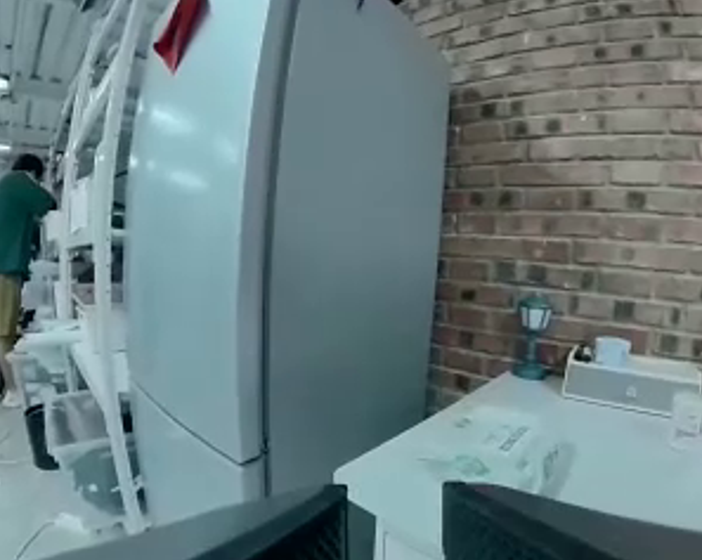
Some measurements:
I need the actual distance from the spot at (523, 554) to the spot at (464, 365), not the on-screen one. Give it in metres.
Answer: Around 0.860 m
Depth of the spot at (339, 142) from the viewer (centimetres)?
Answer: Around 55.7 cm
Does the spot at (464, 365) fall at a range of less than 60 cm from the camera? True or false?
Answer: False
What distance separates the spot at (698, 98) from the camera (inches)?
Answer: Around 19.8 in
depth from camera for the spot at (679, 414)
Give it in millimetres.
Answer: Around 340 mm
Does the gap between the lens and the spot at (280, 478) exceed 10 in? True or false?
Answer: True
